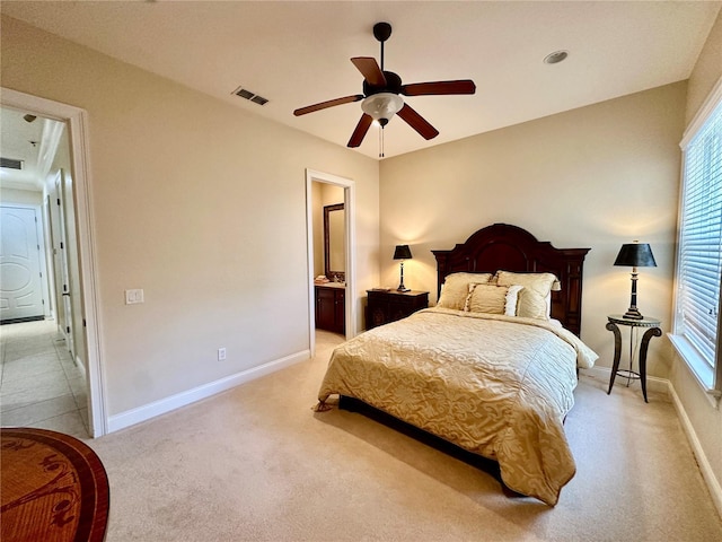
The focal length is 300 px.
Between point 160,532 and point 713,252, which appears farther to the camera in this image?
point 713,252

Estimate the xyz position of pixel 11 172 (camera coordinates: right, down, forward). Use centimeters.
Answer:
(-575, -163, 501)

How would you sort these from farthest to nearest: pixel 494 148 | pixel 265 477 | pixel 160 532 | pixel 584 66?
pixel 494 148 > pixel 584 66 > pixel 265 477 > pixel 160 532

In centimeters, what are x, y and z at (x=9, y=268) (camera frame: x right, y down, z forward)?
(-690, -6, 596)

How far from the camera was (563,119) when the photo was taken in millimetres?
3357

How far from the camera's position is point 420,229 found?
4602 millimetres

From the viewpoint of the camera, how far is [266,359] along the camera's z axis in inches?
137

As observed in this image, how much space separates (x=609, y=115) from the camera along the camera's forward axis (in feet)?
10.2

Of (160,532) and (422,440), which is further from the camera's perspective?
(422,440)

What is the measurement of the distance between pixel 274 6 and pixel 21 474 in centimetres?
243

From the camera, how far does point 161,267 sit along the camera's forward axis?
2.63m

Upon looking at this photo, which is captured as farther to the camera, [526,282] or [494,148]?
[494,148]

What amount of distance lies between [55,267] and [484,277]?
20.7 feet

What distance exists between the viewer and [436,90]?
1.89m

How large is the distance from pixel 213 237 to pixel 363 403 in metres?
2.09

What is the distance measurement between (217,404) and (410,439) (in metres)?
1.78

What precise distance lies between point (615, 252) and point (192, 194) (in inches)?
167

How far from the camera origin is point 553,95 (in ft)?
9.73

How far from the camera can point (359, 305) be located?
4.76m

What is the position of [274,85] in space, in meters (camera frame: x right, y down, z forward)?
(-0.77, -1.66, 2.72)

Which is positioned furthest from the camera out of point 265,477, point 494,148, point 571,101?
point 494,148

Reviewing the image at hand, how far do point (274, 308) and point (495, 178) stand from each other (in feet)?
10.4

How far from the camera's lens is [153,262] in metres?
2.58
